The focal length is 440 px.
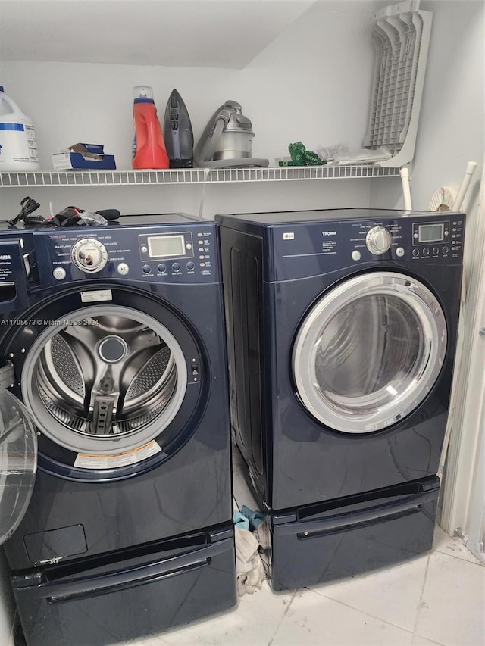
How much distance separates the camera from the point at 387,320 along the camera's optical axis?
156 cm

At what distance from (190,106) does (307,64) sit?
595mm

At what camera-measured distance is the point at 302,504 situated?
1574 mm

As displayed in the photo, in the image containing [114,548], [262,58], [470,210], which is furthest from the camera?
[262,58]

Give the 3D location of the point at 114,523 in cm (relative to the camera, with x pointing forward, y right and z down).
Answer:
(138, -40, 63)

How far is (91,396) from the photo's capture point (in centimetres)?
147

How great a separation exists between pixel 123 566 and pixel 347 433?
2.79 feet

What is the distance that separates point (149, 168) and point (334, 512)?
1486 millimetres

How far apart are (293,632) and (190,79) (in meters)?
2.22

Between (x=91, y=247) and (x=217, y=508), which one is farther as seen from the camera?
(x=217, y=508)

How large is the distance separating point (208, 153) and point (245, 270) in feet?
2.12

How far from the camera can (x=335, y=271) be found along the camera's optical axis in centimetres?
135

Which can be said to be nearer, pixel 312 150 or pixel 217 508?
pixel 217 508

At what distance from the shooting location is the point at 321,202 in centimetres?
227

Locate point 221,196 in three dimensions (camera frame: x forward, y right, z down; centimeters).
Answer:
(212, -10, -61)

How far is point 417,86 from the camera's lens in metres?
1.85

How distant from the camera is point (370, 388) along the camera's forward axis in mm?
1619

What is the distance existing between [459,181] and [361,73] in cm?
84

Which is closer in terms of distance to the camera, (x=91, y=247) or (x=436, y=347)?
(x=91, y=247)

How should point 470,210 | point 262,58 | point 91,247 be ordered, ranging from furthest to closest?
point 262,58, point 470,210, point 91,247

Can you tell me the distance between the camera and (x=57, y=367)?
1.43 metres

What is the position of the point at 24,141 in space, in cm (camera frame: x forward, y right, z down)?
(160, -79, -66)

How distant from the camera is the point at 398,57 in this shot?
1.93 m
